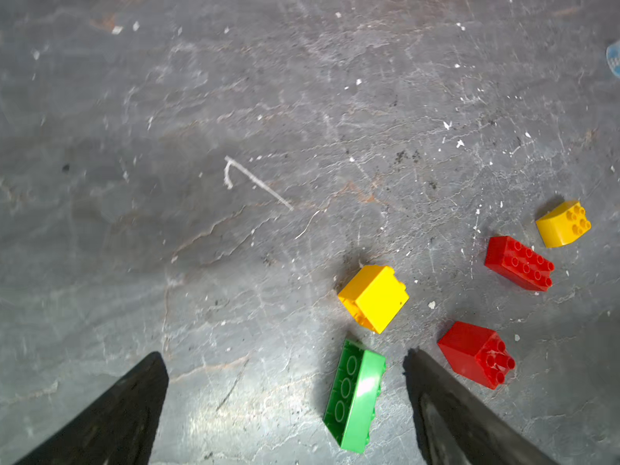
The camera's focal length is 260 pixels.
estimated depth of the point at 14,121	15.7 centimeters
the point at 73,219 depth value	16.5 centimeters
depth of the point at 26,400	15.0 centimeters
further back: the point at 101,82 or the point at 257,26	the point at 257,26
